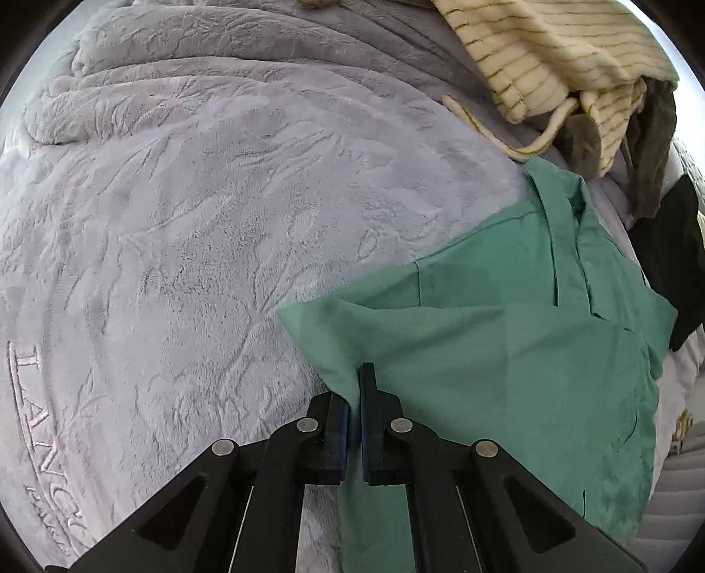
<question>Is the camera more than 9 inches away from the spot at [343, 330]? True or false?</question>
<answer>false</answer>
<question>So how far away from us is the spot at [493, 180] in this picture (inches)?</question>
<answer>Around 7.2 inches.</answer>
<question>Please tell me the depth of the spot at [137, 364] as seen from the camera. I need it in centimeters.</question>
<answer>It's about 9.2 centimeters away.</answer>
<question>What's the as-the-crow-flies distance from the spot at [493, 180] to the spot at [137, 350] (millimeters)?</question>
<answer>Around 259 millimeters.</answer>
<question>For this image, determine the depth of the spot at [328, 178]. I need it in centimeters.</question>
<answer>Close to 14.3 centimeters.</answer>
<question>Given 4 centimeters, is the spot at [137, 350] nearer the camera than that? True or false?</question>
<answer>false</answer>
